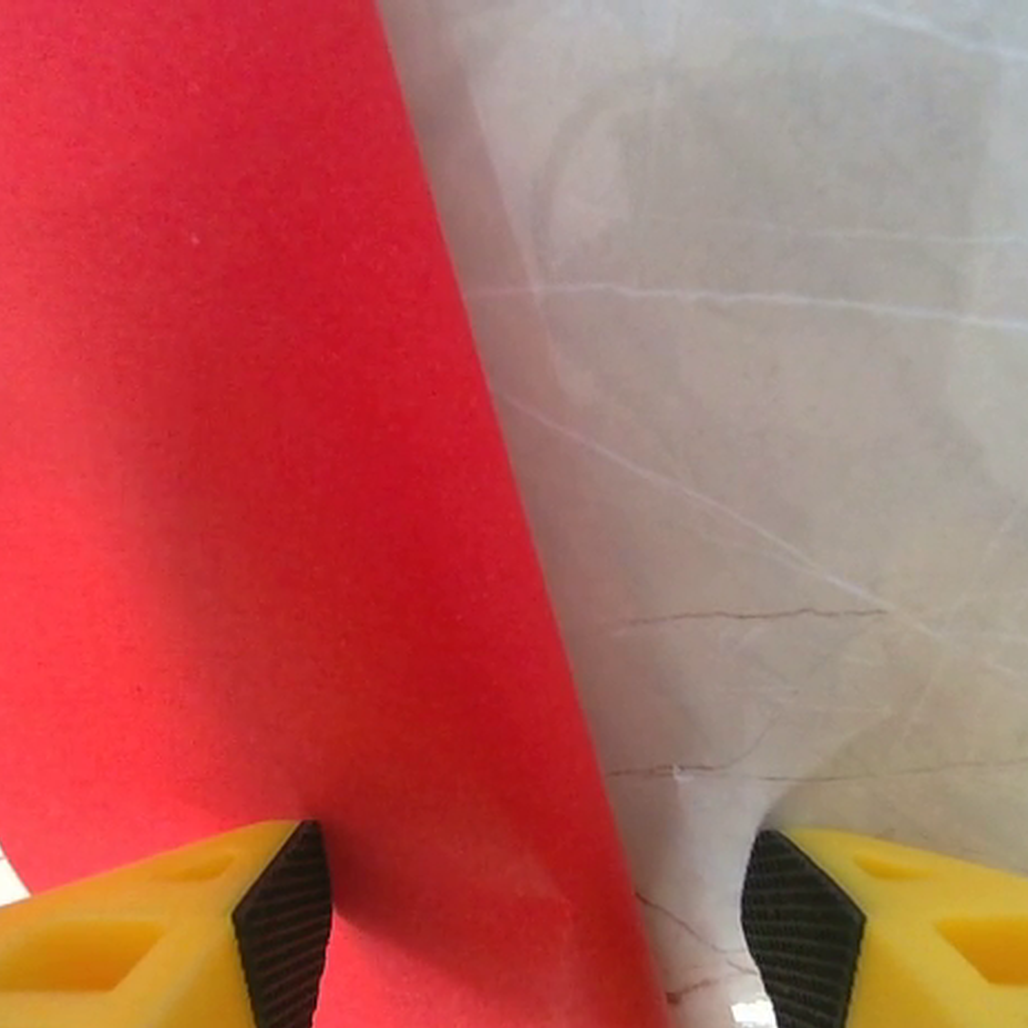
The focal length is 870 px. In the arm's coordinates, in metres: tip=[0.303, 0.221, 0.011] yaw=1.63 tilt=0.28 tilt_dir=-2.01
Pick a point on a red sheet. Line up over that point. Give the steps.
Red sheet: at (176, 488)
Going straight down, the gripper lands at: (546, 863)
Gap right in the picture ≈ -0.038 m
Gap up in the picture ≈ 0.040 m
Picture right, in the arm's axes = (cos(yaw), sin(yaw)) = (cos(1.63), sin(1.63)) = (-0.059, 0.998)
Picture up, in the arm's axes = (-sin(yaw), cos(yaw)) = (-0.998, -0.059)
Move = gap right × picture right + gap up × picture up = -0.038 × (-0.059, 0.998) + 0.040 × (-0.998, -0.059) = (-0.038, -0.040) m
Target = tip + move = (0.303, 0.221) + (-0.038, -0.040) = (0.265, 0.181) m
Length of the move = √((-0.038)² + (-0.040)²) = 0.055 m
Lined up to begin with (within 0.02 m)? 0.055 ≥ 0.02, so no
